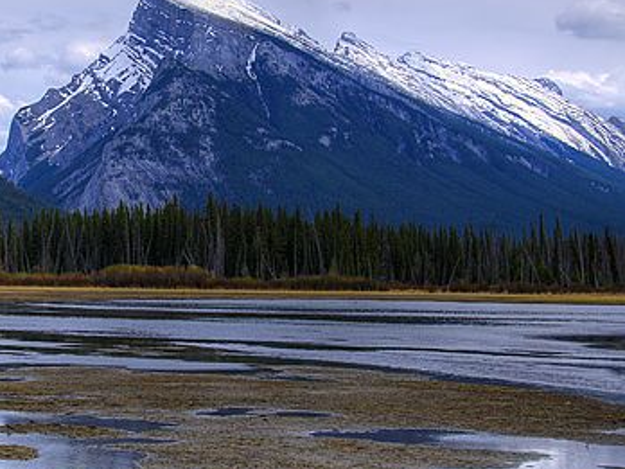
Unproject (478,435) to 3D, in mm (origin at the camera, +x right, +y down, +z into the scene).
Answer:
(4076, 5018, 30066)

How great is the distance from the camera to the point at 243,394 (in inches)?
1505

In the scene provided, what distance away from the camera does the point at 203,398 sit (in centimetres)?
3676

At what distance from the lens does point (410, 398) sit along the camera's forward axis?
38.6m

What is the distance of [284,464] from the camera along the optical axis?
24.3 meters

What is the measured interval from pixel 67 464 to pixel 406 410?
14066 mm

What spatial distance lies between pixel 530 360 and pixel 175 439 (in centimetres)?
3304

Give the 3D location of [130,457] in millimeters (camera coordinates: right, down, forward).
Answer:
(-3787, 4664, 24336)

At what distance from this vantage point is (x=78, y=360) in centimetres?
5009

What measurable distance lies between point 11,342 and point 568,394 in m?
31.4

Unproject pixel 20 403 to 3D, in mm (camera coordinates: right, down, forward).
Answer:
(-8445, 4893, 33470)

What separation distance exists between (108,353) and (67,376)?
12523 millimetres

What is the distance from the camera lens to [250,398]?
37296mm

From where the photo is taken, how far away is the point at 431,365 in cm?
5305

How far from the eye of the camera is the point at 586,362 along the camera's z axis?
57472 mm

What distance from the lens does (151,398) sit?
36.1 m
